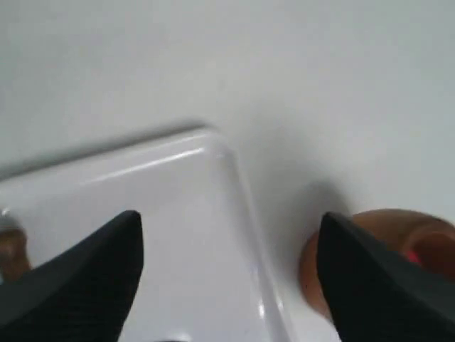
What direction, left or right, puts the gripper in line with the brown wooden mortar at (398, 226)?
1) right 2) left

1

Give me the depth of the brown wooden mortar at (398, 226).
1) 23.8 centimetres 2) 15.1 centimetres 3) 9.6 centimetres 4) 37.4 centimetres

1

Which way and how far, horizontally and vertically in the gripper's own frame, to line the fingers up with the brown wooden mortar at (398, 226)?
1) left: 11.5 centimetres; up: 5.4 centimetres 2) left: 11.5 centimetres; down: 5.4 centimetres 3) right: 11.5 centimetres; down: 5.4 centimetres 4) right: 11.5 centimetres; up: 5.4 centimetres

3

